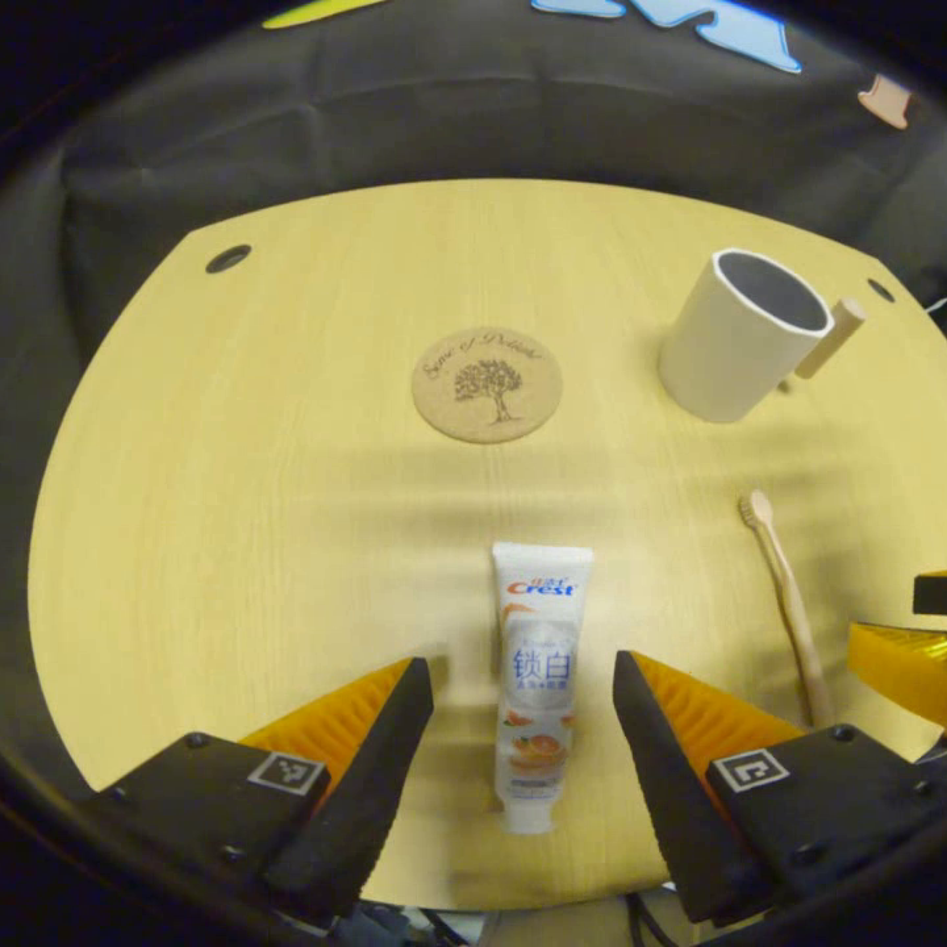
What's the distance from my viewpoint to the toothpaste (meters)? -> roughly 0.211 m
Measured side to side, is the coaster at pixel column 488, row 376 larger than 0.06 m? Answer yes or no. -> yes
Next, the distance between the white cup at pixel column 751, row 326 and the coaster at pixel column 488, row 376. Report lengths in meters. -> roughly 0.178 m
